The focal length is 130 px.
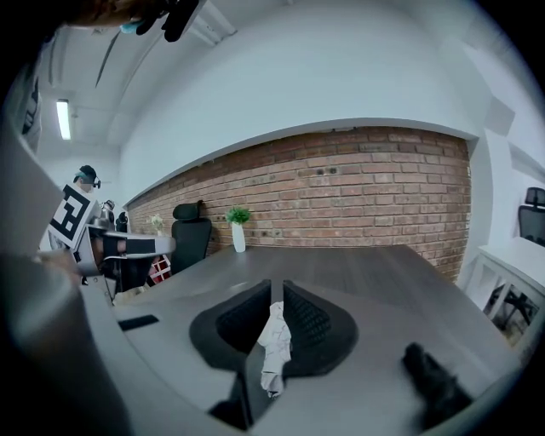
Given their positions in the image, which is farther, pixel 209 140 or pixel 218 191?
pixel 218 191

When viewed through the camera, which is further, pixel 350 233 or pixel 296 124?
pixel 350 233

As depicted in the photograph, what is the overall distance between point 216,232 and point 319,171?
909 mm

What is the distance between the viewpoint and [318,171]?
27.05 inches

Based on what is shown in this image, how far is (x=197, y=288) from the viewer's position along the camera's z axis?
0.445 m

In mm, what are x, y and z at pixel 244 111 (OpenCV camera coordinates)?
(-182, -646, 636)

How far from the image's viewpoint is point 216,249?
1065mm

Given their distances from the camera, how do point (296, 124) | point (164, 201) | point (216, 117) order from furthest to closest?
point (164, 201) > point (216, 117) > point (296, 124)

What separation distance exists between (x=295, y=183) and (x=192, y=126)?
3.102ft

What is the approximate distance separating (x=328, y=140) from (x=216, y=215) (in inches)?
37.57

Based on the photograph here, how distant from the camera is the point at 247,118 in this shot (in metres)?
0.639

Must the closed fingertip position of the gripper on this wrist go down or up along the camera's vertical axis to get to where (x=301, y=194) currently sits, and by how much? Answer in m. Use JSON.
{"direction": "up", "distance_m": 0.191}

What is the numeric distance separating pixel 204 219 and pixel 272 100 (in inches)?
36.93

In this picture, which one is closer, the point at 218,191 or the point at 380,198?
the point at 380,198

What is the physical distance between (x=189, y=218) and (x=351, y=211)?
3.868ft

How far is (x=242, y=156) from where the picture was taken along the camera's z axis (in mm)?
834

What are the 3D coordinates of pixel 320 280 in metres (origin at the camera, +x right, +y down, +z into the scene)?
(0.173, 0.238, 0.446)

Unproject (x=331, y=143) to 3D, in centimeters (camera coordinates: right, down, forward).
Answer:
(31.8, -41.9, 63.1)

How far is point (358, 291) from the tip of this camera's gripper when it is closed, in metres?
0.415

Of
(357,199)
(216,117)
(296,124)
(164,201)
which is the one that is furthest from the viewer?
(164,201)

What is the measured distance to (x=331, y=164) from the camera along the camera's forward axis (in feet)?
2.147

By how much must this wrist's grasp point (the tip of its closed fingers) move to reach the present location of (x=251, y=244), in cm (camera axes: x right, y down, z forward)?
(-16.4, 14.4, 81.7)

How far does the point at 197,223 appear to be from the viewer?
0.945 metres

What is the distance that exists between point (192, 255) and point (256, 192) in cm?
69.9

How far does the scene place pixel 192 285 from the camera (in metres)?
0.459

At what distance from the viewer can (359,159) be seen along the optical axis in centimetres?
59.6

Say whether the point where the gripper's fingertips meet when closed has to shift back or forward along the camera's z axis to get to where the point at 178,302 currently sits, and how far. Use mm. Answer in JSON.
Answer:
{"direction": "forward", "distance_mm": 243}
